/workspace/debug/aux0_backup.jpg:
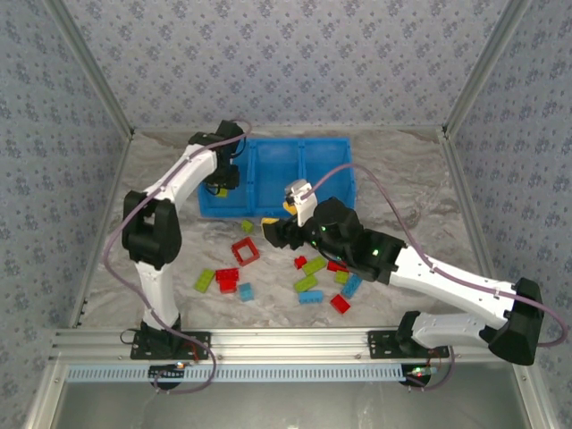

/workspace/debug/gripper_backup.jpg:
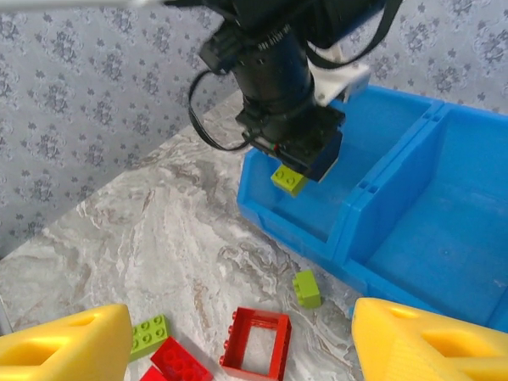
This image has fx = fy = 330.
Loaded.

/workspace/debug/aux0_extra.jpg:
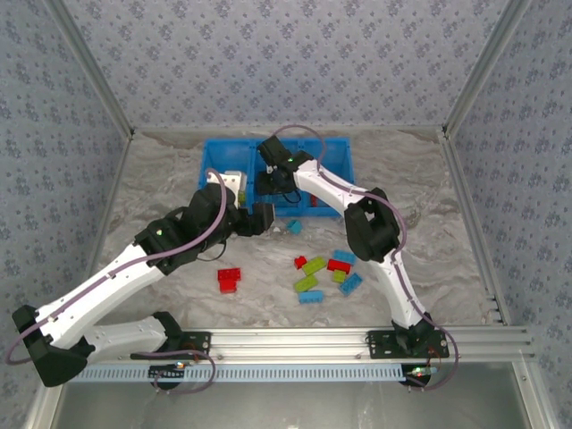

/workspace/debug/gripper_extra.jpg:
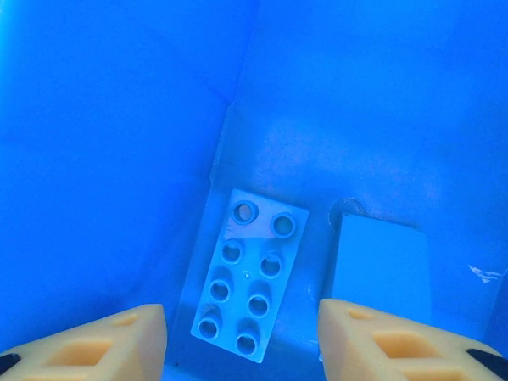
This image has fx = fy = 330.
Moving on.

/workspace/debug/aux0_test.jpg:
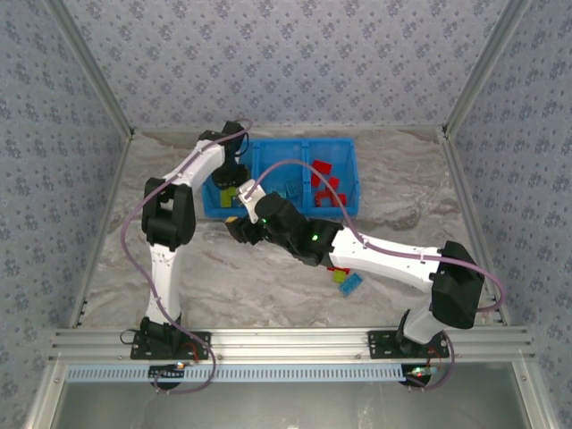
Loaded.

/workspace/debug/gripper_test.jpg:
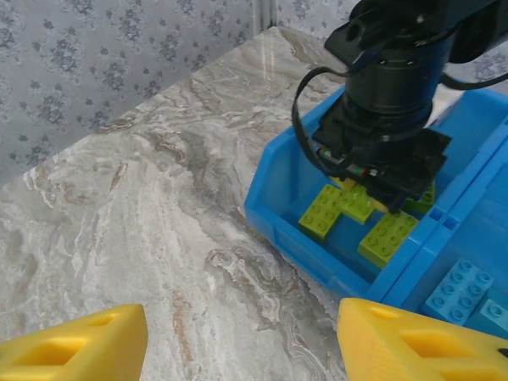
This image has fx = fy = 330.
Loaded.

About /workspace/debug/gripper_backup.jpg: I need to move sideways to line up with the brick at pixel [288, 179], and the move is 5.6 centimetres to the right.
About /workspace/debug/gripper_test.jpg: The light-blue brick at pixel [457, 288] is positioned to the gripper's right.
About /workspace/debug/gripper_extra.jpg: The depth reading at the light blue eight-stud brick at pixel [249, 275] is 13.0 centimetres.
